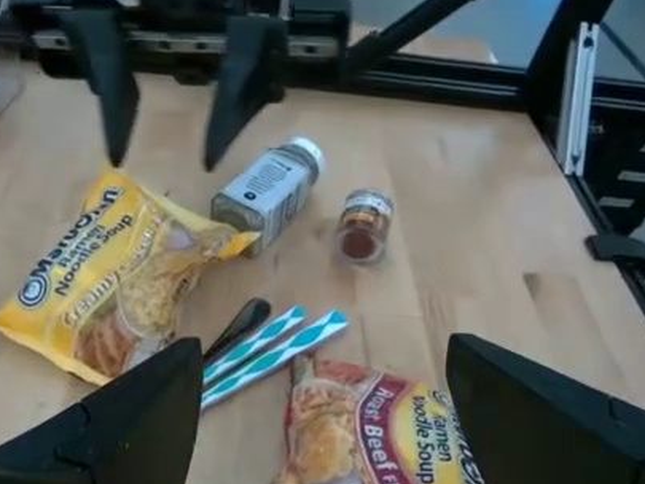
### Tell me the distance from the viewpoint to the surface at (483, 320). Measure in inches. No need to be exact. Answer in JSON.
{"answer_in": 15}

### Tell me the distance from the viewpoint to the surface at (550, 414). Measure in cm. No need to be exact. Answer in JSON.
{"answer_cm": 7}

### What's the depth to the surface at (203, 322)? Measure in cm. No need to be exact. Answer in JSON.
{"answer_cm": 34}

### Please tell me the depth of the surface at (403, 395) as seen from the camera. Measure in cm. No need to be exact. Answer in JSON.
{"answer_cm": 29}

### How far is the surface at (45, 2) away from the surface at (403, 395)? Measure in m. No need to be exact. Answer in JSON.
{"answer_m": 0.28}

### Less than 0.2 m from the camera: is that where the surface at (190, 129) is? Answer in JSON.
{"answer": false}

